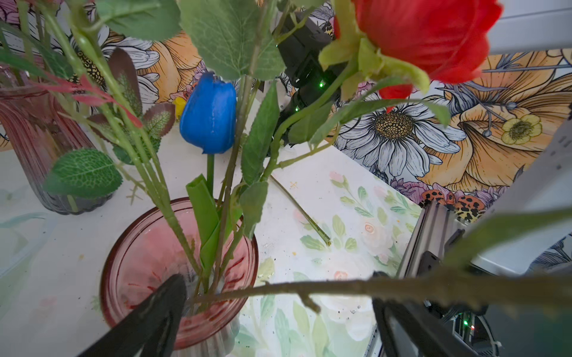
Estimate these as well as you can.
Query: Does the fuzzy green leaf at (253, 198) appear on the left or right relative to the tool tip?
Result: left
Query: Give the along-axis distance from the fingertip plane to the fuzzy green leaf at (253, 198). I need it in cm. Leave out the unit.
Result: 3.9
Query: State whether the big leaf at (219, 23) appears left or right of the gripper.
Result: left
Query: Looking through the gripper camera, what's the vertical distance between the gripper's aim line and the big leaf at (219, 23) (cm)?
Result: up: 10.5
Query: Up or down in my own frame, to aim at the fuzzy green leaf at (253, 198)?
Result: up
Query: How far in front of the tool tip does the big leaf at (219, 23) sit along the gripper's pointing direction, ignoring sideways offset (cm)? Leave out the unit.
Result: 5.8
